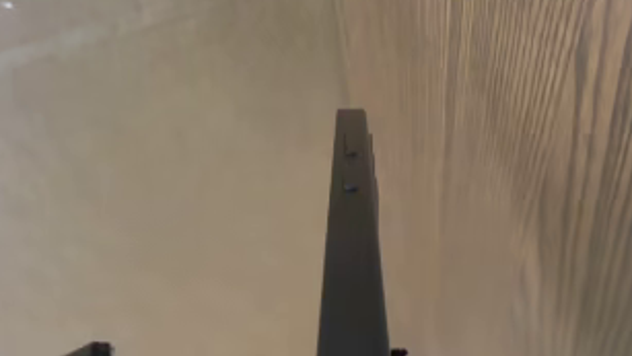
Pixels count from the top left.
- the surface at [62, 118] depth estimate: 51.3 centimetres.
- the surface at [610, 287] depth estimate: 32.6 centimetres.
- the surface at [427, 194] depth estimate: 52.1 centimetres.
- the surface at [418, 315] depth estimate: 68.6 centimetres.
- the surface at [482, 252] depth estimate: 46.4 centimetres.
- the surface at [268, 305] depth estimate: 81.9 centimetres.
